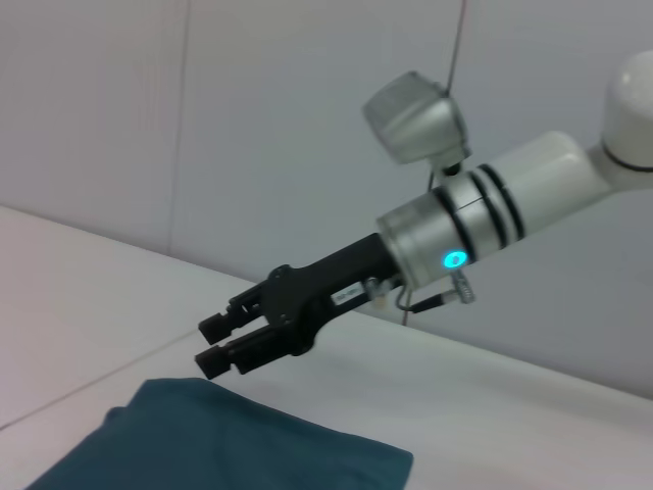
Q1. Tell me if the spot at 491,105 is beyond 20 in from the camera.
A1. Yes.

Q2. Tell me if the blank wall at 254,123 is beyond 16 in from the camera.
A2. Yes.

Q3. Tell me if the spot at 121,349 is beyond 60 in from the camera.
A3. No.

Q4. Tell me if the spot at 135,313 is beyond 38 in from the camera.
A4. No.

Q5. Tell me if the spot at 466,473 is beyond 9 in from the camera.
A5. Yes.

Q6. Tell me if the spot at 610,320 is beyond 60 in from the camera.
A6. No.

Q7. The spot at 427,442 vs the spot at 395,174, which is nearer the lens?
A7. The spot at 427,442.

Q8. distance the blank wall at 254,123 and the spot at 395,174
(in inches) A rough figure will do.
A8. 9 in.

